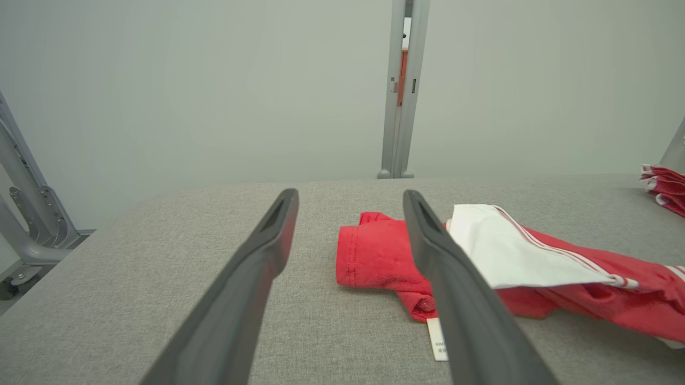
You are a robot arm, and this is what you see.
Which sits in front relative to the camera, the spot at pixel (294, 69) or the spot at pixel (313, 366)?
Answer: The spot at pixel (313, 366)
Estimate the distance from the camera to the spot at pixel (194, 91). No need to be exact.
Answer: Approximately 65 centimeters
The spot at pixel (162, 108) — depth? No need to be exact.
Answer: Approximately 66 centimeters
